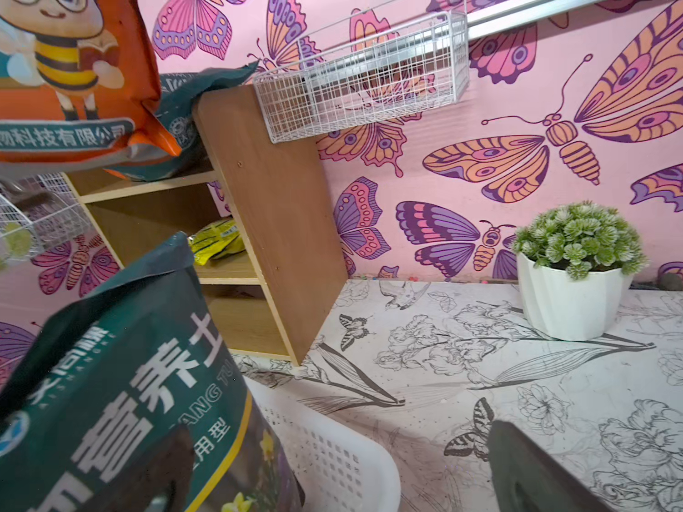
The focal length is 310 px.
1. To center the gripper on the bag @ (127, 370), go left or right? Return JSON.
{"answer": "left"}
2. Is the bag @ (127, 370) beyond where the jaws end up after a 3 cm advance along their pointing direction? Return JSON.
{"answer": true}
